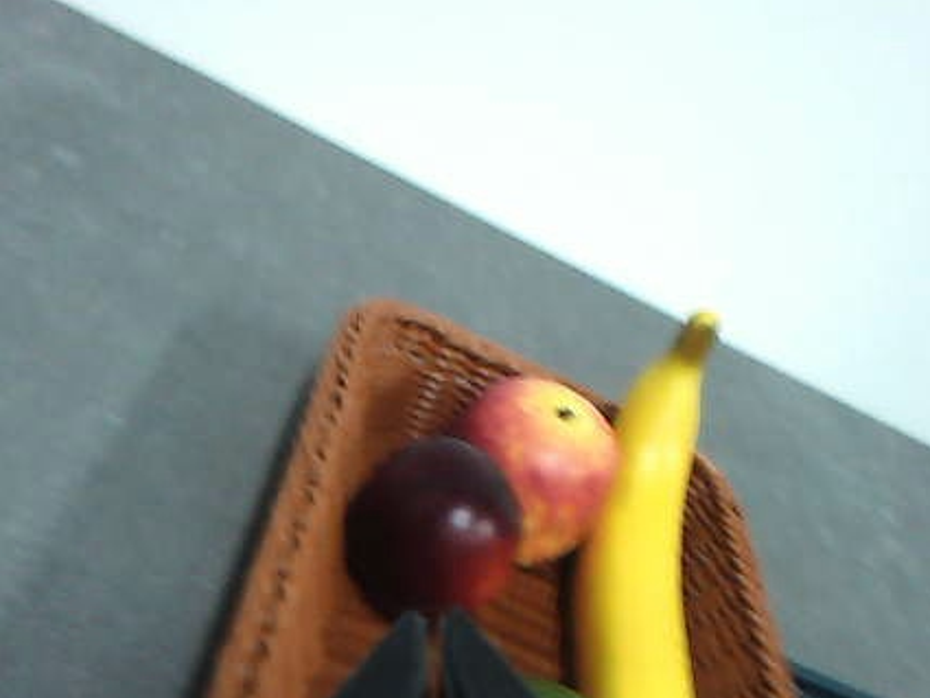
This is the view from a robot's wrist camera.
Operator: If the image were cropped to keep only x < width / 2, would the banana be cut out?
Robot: yes
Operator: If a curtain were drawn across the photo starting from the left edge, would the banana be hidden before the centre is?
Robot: no
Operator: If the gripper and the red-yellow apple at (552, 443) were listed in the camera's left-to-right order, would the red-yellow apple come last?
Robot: yes
